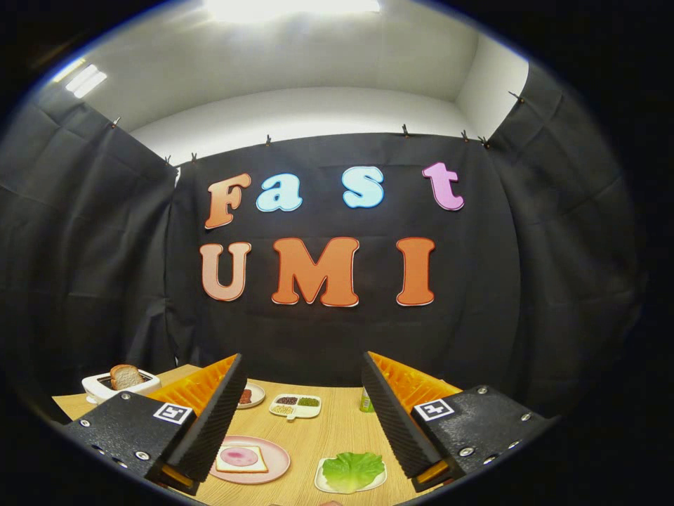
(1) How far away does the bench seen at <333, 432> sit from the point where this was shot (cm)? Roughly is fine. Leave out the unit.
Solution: 41
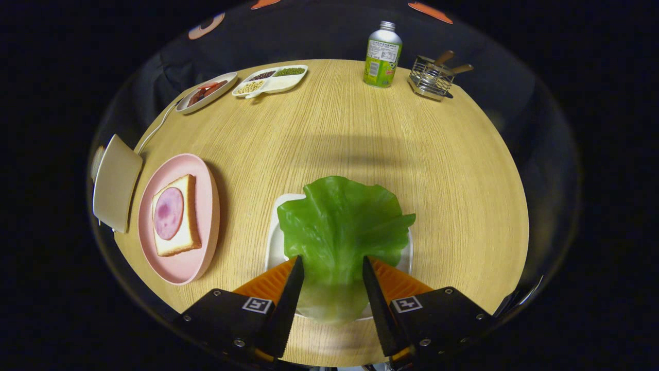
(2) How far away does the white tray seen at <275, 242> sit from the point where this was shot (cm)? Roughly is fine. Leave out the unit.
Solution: 15
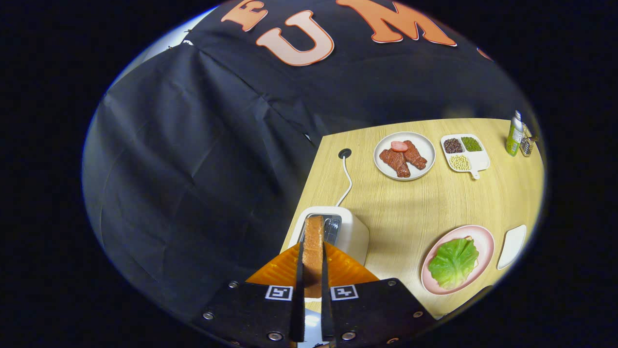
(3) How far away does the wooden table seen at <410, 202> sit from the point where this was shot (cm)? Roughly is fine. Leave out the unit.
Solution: 35
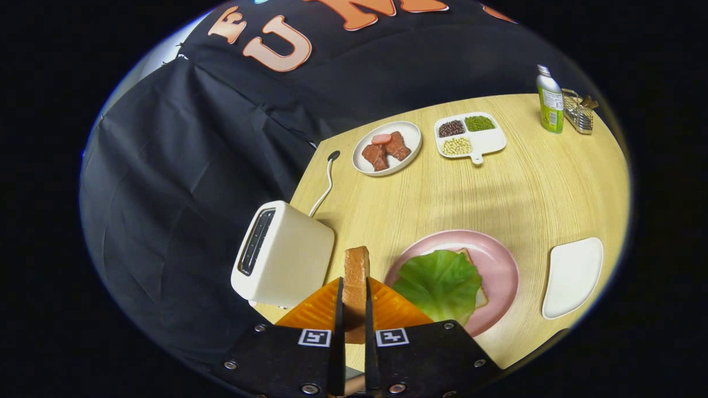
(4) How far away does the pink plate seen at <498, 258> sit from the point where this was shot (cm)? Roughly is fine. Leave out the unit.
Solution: 20
